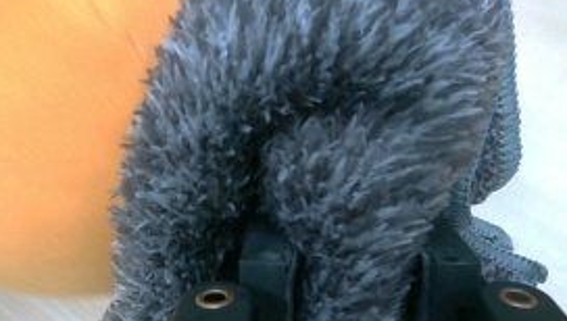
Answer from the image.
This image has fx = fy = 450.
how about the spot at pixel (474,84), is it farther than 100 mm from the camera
No
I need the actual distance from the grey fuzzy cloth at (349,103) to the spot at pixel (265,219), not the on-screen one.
27 mm
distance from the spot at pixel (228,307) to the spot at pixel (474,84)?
51 mm
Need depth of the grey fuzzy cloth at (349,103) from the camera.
74 mm
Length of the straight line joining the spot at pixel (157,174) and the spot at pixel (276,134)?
22 mm
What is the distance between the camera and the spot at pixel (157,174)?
80 mm
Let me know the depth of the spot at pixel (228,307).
68 mm
